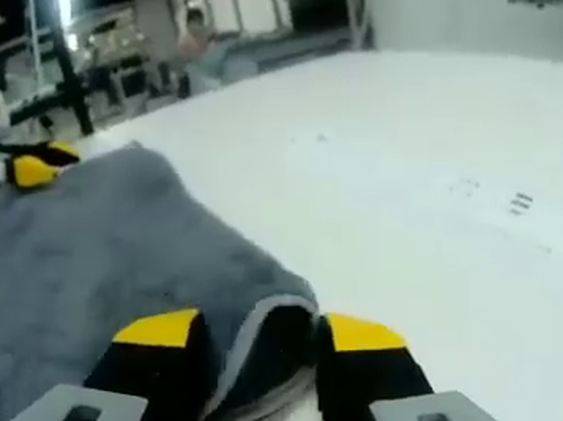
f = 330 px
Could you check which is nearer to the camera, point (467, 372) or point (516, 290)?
point (467, 372)
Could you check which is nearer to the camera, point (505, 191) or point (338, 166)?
point (505, 191)
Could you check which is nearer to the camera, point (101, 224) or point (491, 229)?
point (491, 229)
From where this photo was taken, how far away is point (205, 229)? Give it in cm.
about 18.4 cm
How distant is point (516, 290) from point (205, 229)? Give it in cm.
about 16.6 cm
